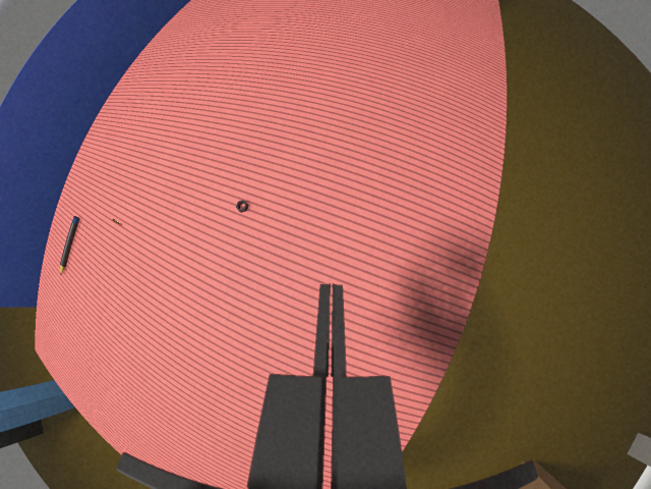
Question: Report the point-to-point distance between the marker located at <68, 243> and the spot at <366, 286>. Answer in centimetres.
Answer: About 52.5 cm

Question: Out of the spot at <366, 286> and the marker located at <68, 243>, which one is the farther away?
Answer: The marker located at <68, 243>

Question: Work out how far the spot at <77, 342> is from the camera's viewpoint. Answer in centimetres.
Answer: About 29.4 cm

Question: Compute the depth of the nut located at <245, 206> in camera coordinates. Answer in centimetres.
Answer: About 28.8 cm

Question: So how far is the spot at <98, 360> from the nut located at <245, 206>, in centimetres?
Answer: About 37.8 cm

